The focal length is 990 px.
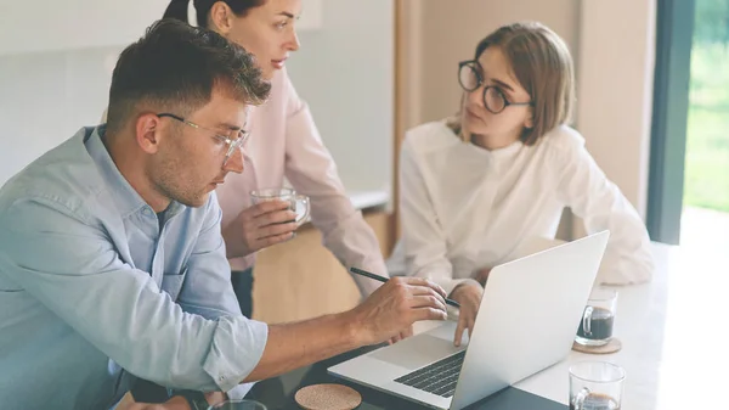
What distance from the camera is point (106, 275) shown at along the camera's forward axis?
1452mm

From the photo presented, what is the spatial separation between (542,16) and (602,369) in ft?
5.64

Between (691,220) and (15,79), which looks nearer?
(15,79)

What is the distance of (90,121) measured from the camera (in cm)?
263

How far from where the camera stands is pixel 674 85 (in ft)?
9.72

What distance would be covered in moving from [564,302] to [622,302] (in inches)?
18.8

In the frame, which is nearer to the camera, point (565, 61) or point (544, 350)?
point (544, 350)

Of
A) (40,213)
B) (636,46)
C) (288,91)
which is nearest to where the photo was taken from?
(40,213)

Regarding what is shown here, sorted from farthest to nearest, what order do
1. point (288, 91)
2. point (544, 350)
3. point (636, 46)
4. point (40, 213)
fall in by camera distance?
point (636, 46)
point (288, 91)
point (544, 350)
point (40, 213)

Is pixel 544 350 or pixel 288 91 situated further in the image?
pixel 288 91

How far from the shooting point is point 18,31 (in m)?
2.28

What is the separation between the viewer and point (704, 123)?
3.04 m

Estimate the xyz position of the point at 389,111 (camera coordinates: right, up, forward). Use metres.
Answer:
(0.08, 0.31, 3.27)

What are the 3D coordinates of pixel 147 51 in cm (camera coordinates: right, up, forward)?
(-34, 24, 157)

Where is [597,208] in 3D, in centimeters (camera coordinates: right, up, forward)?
(58, -1, 245)

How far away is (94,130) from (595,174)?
4.35 ft

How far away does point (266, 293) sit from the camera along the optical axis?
2.99 meters

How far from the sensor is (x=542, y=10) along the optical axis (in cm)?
306

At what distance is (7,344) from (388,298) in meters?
0.61

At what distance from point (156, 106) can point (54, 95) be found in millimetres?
1122

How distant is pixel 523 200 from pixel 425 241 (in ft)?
0.94

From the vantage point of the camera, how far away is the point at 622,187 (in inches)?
118

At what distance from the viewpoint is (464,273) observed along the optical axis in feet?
8.00
